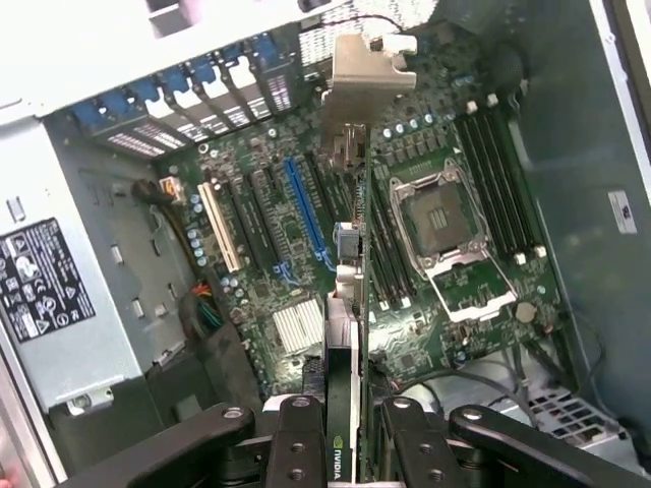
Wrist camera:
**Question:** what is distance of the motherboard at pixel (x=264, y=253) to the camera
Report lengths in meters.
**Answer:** ~0.383 meters

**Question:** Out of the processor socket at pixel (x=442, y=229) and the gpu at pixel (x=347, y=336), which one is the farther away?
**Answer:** The processor socket

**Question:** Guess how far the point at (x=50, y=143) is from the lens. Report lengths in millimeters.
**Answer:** ~234 millimeters

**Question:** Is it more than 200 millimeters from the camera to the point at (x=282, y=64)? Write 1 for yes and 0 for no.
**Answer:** 1

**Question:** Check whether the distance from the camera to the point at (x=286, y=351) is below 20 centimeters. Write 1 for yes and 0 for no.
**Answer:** 0

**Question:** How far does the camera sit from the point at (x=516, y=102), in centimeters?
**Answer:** ~35.2 centimeters

